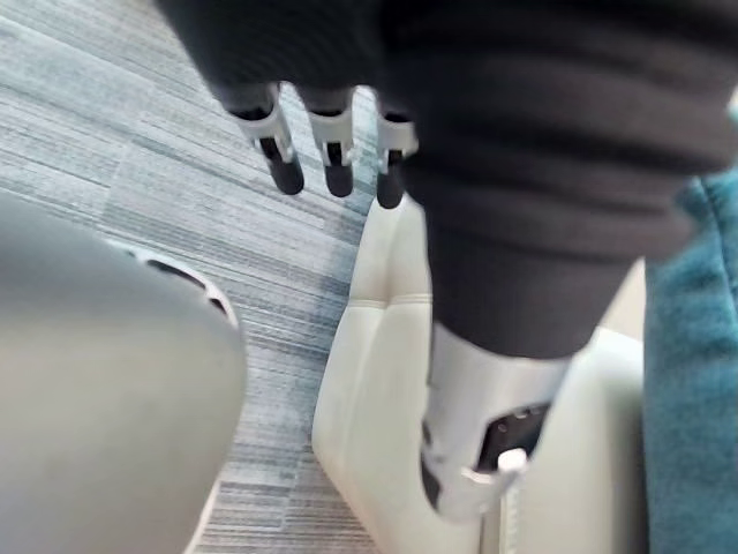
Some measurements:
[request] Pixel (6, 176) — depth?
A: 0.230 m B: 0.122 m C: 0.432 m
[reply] C
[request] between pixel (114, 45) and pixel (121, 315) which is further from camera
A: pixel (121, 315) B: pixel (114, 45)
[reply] B
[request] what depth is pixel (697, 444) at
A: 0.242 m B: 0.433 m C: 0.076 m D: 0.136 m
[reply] D
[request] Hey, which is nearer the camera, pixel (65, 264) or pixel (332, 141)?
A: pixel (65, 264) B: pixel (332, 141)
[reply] A
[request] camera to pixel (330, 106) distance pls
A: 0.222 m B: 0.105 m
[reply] B
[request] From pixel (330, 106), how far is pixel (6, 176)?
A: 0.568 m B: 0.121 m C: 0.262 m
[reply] A
